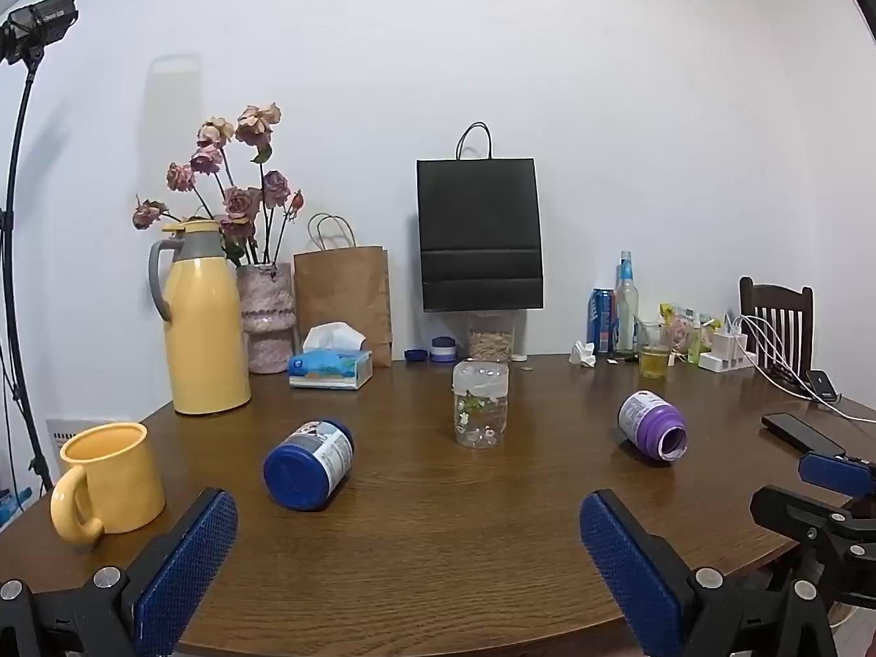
In the image, is the blue bottle down or up with respect to the yellow thermos? down
From this view, does the blue bottle appear wider than 0.02 m? yes
If the yellow mug were picked up and set down at the blue bottle, which way would it have moved across the image: left or right? right
Picture the camera frozen in place: which way must the yellow thermos move to reach the horizontal centre of the image? right
In the image, to move the yellow thermos to the yellow mug, is the direction down or up? down
